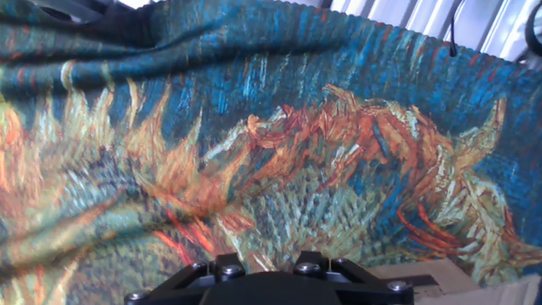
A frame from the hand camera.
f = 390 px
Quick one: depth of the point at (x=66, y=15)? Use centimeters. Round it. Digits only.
32
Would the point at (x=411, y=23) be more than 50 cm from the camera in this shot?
No.
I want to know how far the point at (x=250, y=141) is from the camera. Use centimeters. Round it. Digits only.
39
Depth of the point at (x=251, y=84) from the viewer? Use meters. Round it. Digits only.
0.39
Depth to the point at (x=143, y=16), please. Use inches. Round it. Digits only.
14
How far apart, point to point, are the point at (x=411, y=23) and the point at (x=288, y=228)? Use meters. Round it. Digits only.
0.24
